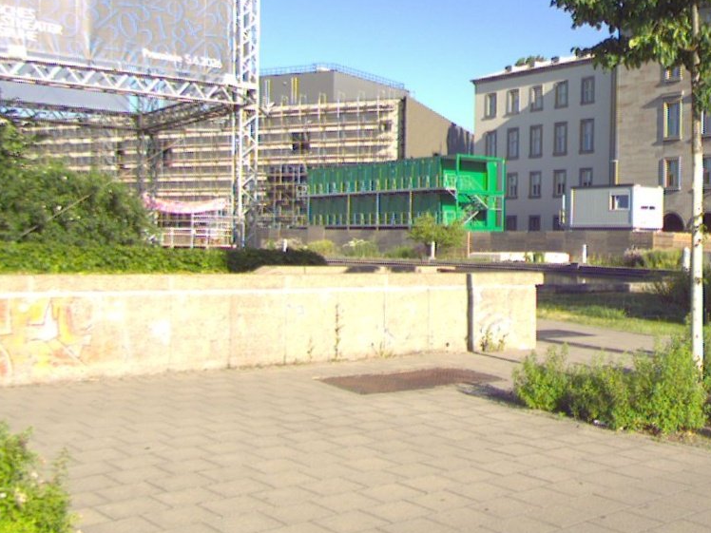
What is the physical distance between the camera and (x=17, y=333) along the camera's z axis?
8867 mm

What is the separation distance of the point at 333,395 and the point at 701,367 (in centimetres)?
324

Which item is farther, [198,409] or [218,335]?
[218,335]

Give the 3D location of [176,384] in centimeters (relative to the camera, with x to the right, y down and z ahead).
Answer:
(-152, 100, 876)

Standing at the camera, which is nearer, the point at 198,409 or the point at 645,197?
the point at 198,409

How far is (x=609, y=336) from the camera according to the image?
13.2 m

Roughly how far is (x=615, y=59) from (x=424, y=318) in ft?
13.1

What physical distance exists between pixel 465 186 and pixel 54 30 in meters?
60.6

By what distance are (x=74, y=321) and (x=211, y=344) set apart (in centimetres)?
131

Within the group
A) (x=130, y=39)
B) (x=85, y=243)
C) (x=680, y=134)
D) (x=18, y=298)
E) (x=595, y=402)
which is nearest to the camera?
(x=595, y=402)

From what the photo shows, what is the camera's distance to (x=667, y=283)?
18993 mm

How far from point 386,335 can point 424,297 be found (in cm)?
66

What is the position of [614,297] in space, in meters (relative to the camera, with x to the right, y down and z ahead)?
(5.71, 0.67, 20.19)

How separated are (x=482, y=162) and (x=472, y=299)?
68240 mm

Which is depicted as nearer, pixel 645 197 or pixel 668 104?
pixel 645 197

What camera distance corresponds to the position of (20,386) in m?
8.65

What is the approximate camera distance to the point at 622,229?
59.1 metres

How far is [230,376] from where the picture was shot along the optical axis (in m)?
9.16

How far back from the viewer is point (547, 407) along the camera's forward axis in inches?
304

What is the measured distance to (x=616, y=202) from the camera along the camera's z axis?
6151cm

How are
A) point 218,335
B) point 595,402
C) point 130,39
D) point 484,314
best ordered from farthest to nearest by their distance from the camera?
point 130,39, point 484,314, point 218,335, point 595,402

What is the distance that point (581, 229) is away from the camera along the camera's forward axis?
62.4 m

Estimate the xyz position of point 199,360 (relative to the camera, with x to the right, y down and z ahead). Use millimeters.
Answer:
(-1471, 889, 9687)
